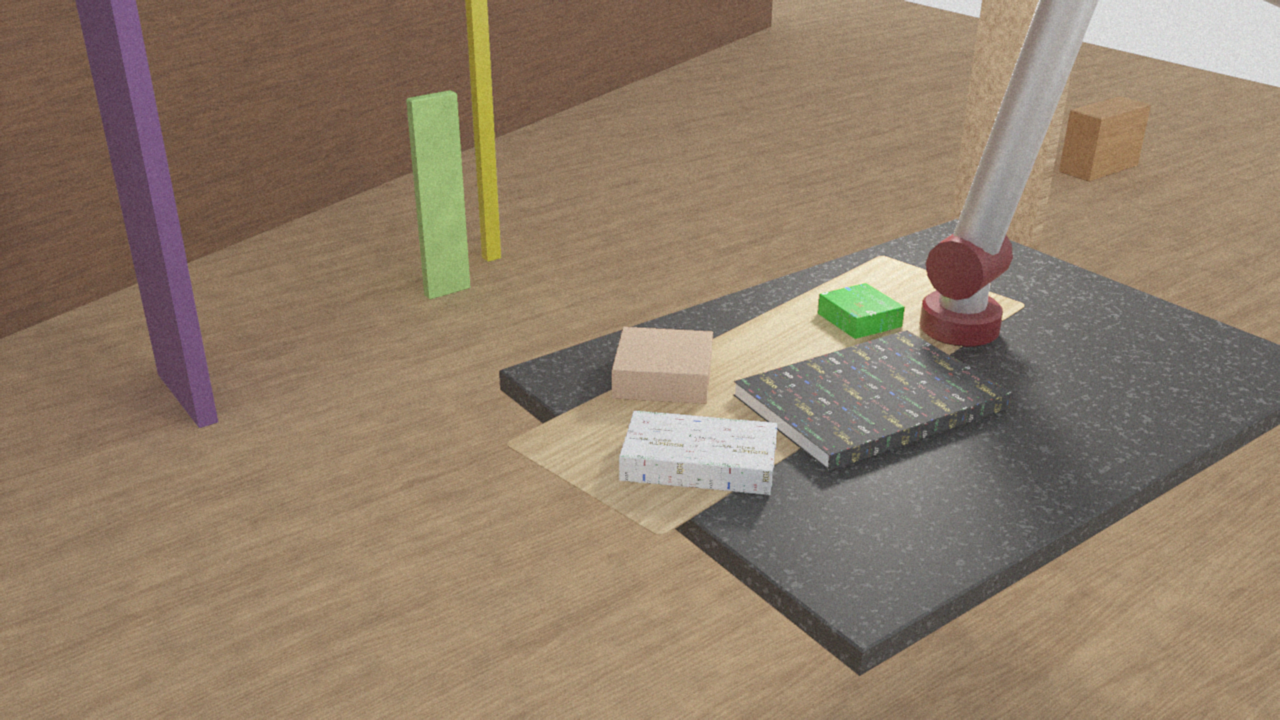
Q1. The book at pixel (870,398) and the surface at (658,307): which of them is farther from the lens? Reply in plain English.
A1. It would be the surface at (658,307).

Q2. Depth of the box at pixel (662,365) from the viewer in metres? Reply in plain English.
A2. Looks like 1.24 metres.

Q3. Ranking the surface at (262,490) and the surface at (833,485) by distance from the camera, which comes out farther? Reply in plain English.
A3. The surface at (262,490).

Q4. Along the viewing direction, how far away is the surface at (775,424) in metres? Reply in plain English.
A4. Close to 1.15 metres.

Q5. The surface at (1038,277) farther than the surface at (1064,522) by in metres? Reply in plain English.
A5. By about 0.47 metres.

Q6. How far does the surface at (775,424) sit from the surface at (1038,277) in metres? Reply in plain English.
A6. 0.57 metres

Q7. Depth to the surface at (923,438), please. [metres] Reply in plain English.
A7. 1.18 metres from the camera.

